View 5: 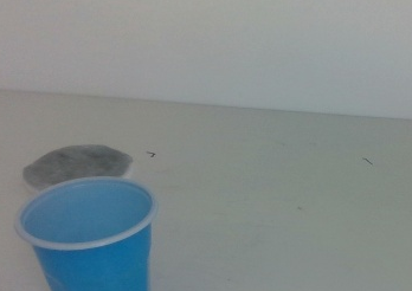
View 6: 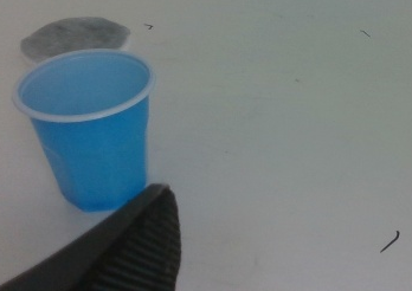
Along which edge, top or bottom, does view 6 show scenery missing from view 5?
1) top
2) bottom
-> 2)
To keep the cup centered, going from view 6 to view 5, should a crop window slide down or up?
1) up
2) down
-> 2)
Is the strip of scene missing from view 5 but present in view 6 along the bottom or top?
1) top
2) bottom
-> 2)
